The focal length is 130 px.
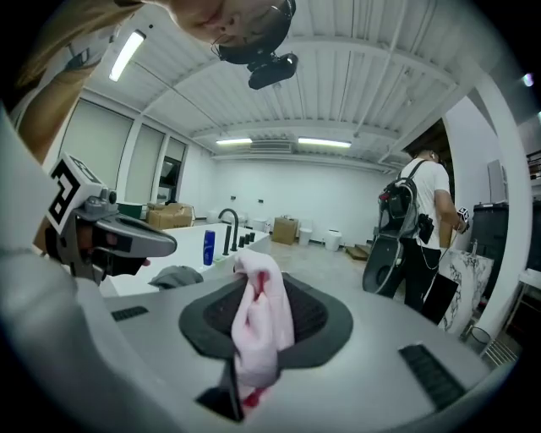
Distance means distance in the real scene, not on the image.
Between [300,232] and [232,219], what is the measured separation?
2.10 metres

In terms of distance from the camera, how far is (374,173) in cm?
316.8

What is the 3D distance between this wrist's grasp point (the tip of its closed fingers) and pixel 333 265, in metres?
2.59

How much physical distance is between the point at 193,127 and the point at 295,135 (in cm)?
290.8

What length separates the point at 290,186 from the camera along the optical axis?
13.031 ft

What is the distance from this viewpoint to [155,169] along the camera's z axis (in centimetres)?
280.8

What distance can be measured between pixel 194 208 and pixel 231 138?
2.73m

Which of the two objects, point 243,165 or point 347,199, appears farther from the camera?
point 243,165

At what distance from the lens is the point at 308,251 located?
2875mm

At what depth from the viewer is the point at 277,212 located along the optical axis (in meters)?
4.12

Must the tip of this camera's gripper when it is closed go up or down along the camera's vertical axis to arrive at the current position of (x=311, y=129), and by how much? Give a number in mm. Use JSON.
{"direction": "up", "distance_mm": 1839}

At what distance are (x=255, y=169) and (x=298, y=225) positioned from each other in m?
2.41

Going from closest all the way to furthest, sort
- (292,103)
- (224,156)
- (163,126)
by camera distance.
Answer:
(292,103) < (163,126) < (224,156)

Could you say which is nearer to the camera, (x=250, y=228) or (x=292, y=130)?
(x=292, y=130)

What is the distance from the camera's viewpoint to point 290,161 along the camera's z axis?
12.994ft

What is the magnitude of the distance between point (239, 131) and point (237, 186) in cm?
205.6

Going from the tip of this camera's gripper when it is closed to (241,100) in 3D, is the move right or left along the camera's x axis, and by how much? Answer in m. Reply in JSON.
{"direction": "left", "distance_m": 0.544}

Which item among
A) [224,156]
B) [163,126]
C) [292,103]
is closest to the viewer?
[292,103]

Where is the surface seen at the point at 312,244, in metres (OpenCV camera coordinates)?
(1.239, 0.960, 3.522)

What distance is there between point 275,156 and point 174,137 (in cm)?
321.2

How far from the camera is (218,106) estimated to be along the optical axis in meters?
2.15

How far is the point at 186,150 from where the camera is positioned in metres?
3.52

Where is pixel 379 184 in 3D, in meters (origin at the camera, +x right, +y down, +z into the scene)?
(3.334, -0.823, 3.129)

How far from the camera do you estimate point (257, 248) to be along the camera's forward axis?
1.22m

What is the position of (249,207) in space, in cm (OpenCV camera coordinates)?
(-69.9, -14.8, 442.9)

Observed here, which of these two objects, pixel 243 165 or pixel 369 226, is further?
pixel 243 165

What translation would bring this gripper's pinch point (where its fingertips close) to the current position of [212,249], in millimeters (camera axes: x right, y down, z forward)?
(-274, 131, 476)
